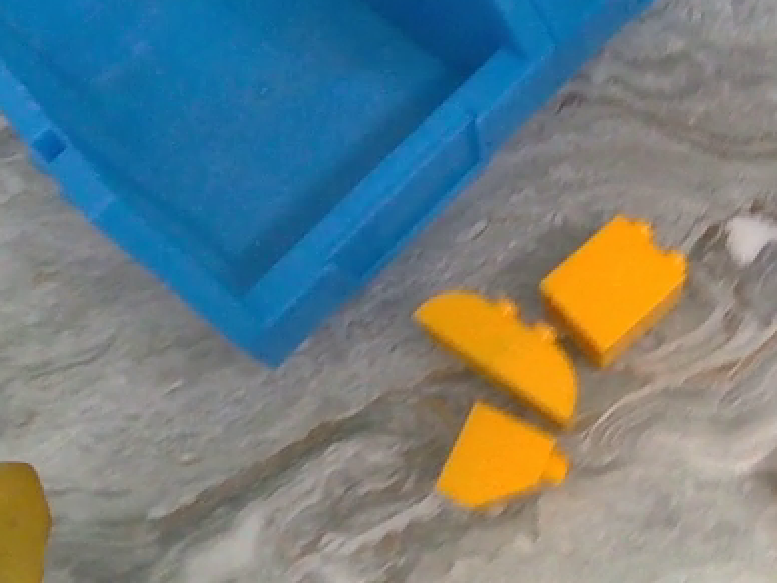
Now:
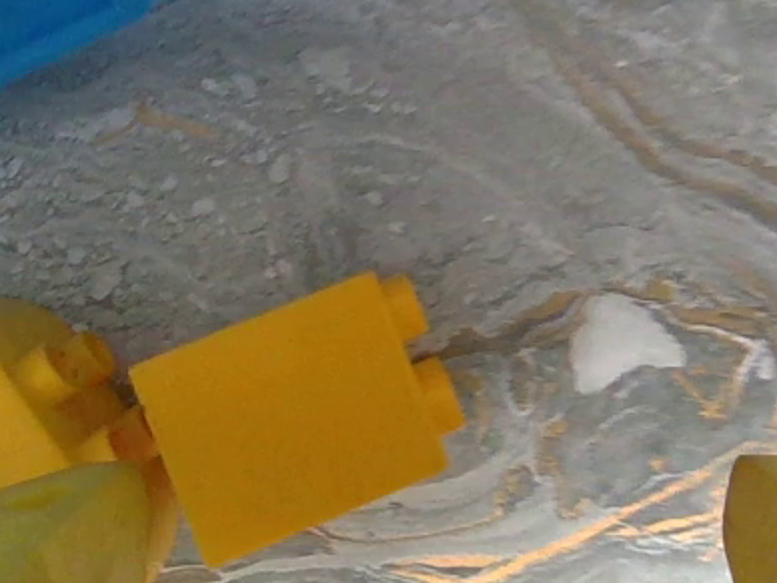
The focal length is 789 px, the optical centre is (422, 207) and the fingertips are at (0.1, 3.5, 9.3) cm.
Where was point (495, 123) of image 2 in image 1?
[646, 166]
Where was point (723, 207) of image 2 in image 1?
[771, 160]
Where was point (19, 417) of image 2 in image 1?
[506, 323]
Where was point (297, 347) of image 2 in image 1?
[604, 252]
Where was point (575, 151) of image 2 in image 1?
[688, 164]
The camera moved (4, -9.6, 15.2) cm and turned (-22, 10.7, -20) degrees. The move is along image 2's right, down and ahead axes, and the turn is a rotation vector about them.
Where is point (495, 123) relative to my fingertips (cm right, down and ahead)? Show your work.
Match in image 1: (646, 166)
Lens distortion: small
With the camera's turn undone = (646, 166) rotated by (22, -10.7, 20) degrees = (561, -86)
Disparity in y = -86 - 123 = -209 px
Pixels from centre = -86 - 207 = -293 px
Depth = (focal length * move down - pixels from centre * move ahead) / disparity = (789 * (-9.6) - (-293) * 15.2) / (-209) = (-7574.4 - (-4453.6)) / (-209) = -3120.8 / (-209) = 14.9 cm
Right of the camera = (x - centre x) * depth / focal length = (495 - 422) * 14.9 / 789 = 1.4 cm
Down from the camera = (y - centre y) * depth / focal length = (123 - 207) * 14.9 / 789 = -1.6 cm
Offset = (right, down, depth) - fingertips = (1.4, -1.6, 14.9) - (0.1, 3.5, 9.3) = (1.3, -5.1, 5.6) cm
Is that point where the fingertips would close? no
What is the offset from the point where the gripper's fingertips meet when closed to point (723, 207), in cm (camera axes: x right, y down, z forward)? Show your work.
Match in image 1: (771, 160)
Lens distortion: small
With the camera's turn undone = (771, 160) rotated by (22, -10.7, 20) degrees = (673, -44)
Disparity in y = -44 - 207 = -251 px
Pixels from centre = -44 - 207 = -251 px
Depth = (focal length * move down - pixels from centre * move ahead) / disparity = (789 * (-9.6) - (-251) * 15.2) / (-251) = (-7574.4 - (-3815.2)) / (-251) = -3759.2 / (-251) = 15.0 cm
Right of the camera = (x - centre x) * depth / focal length = (723 - 422) * 15.0 / 789 = 5.7 cm
Down from the camera = (y - centre y) * depth / focal length = (207 - 207) * 15.0 / 789 = 0.0 cm
Offset = (right, down, depth) - fingertips = (5.7, 0.0, 15.0) - (0.1, 3.5, 9.3) = (5.6, -3.5, 5.7) cm
Is that point where the fingertips would close? no
